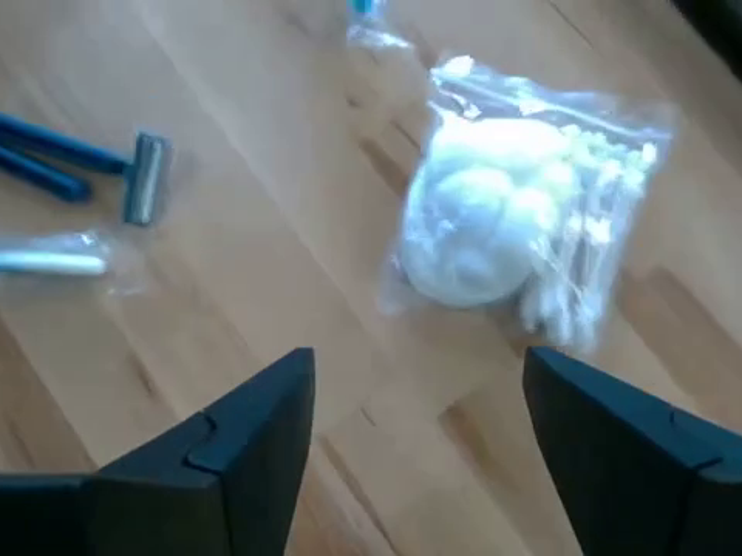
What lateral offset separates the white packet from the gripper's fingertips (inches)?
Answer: Right 1.5 inches
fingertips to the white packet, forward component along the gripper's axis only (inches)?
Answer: 3.2 inches
